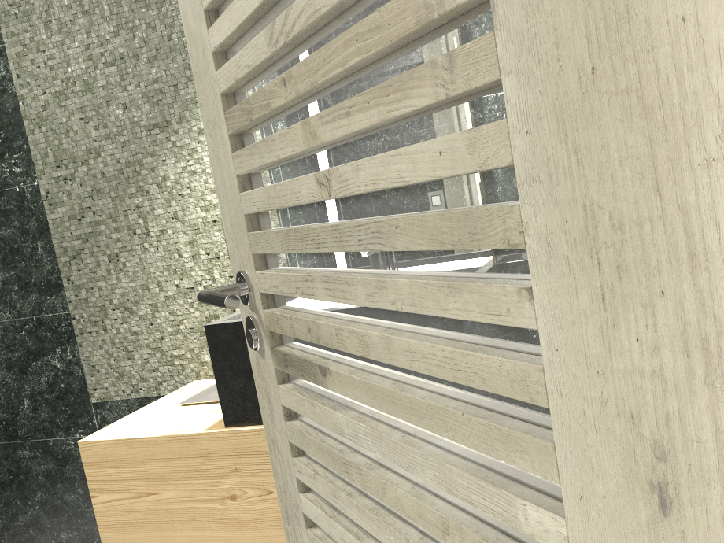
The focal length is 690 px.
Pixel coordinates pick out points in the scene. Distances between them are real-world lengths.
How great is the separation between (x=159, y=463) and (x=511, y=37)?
2.05 meters

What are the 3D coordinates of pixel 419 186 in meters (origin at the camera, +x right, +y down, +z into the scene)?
(0.06, -0.09, 0.69)

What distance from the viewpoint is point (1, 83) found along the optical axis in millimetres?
3029

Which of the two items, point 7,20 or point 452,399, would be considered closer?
point 452,399

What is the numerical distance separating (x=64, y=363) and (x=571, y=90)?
309 centimetres

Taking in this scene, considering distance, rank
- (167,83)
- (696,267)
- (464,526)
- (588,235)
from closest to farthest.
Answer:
(696,267) < (588,235) < (464,526) < (167,83)

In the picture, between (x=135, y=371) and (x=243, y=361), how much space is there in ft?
3.60

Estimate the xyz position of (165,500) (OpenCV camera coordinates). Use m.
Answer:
(-0.61, 0.72, 2.26)

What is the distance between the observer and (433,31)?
2.02ft

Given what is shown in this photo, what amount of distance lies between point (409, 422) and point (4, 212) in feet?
9.37

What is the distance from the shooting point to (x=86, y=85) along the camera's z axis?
9.47 feet

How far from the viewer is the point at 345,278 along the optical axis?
0.85 meters

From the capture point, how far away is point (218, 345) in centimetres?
213

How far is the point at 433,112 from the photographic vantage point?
642mm

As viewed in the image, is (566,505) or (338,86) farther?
(338,86)

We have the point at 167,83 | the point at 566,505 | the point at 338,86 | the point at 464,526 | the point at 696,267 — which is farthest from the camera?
the point at 167,83

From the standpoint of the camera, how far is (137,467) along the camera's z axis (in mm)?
2276

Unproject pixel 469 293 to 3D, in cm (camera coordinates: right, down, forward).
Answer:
(10, 2, 61)

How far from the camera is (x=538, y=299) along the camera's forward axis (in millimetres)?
524

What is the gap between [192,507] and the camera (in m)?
2.23

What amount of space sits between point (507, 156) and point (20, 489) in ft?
11.3

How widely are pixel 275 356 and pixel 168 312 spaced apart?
6.10ft
